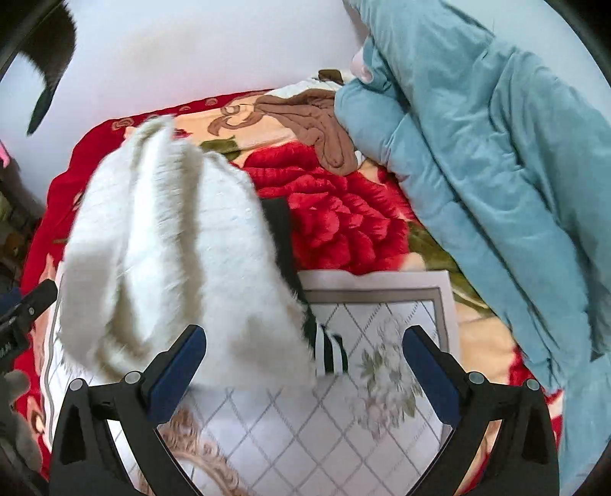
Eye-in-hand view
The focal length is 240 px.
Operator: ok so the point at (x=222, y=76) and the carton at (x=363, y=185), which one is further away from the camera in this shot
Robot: Carton not visible.
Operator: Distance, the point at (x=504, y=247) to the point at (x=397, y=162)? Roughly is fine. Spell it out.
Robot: Three hundred twelve millimetres.
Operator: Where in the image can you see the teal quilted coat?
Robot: (x=497, y=172)
